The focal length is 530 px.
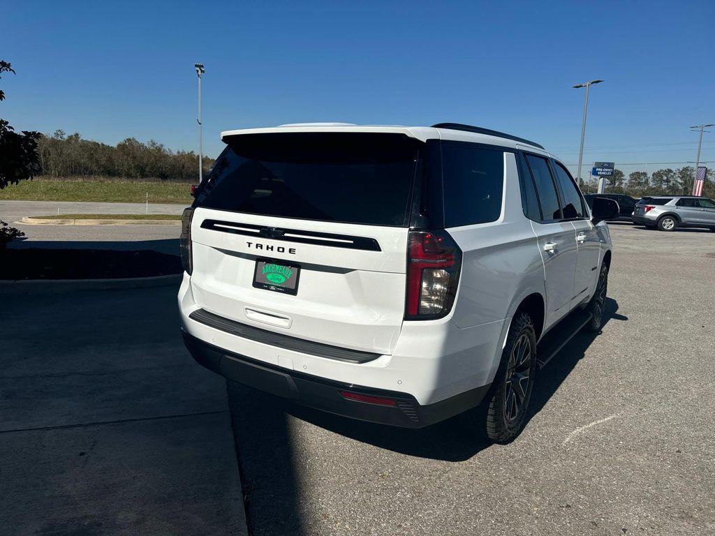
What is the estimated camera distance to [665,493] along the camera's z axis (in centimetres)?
292

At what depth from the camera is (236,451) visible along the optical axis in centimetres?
320

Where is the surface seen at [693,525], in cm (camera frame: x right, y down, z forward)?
(169, 130, 265)

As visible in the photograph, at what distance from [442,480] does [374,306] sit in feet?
3.90

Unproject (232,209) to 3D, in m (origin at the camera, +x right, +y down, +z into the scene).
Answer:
(-0.74, -0.34, 3.11)

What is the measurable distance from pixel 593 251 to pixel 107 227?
14598 mm

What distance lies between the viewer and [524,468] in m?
3.15

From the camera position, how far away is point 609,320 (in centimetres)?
668

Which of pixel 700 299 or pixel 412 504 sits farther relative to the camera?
pixel 700 299

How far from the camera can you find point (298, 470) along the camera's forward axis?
303 cm

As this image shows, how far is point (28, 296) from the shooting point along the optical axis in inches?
262

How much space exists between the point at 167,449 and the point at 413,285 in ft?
6.17

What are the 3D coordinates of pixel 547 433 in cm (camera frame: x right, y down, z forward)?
(130, 113, 361)

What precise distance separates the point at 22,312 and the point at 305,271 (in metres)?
4.82

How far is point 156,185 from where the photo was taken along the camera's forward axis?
154 feet

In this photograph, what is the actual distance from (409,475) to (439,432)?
0.58 m

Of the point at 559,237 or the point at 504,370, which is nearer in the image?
the point at 504,370

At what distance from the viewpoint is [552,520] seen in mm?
2664

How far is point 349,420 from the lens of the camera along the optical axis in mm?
3686

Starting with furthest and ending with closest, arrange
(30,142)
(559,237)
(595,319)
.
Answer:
1. (30,142)
2. (595,319)
3. (559,237)

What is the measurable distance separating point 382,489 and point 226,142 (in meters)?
2.28

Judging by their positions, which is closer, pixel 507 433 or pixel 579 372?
pixel 507 433

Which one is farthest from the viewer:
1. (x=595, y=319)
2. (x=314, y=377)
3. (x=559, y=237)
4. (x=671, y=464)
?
(x=595, y=319)
